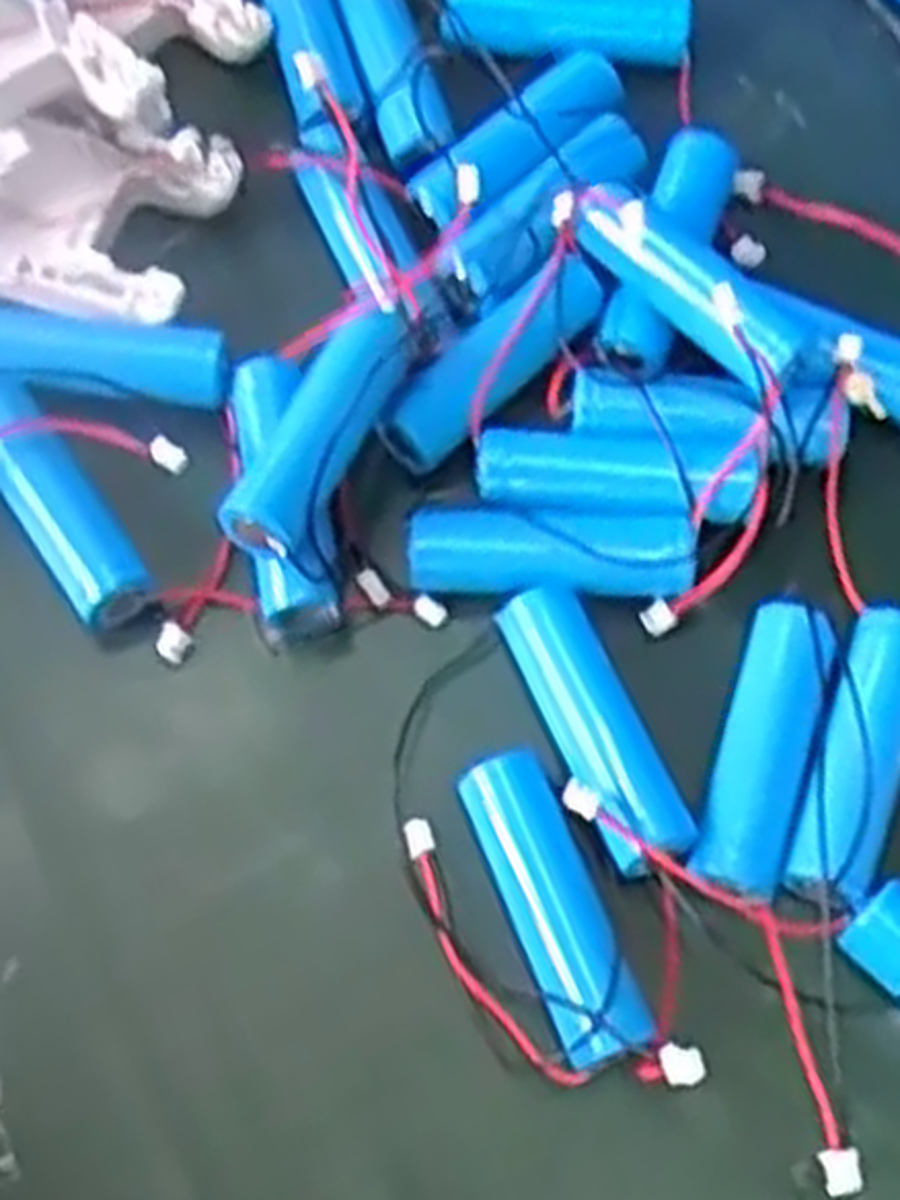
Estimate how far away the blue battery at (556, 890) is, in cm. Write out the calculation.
Edges: (493, 756), (617, 1060)
True size ≈ 5.2 cm
Apparent size = √((617 - 493)² + (1060 - 756)²) = 328 px
Focal length ≈ 1640 px
Distance = focal length · true size / apparent size = 1640 · 5.2 / 328 = 26.0 cm
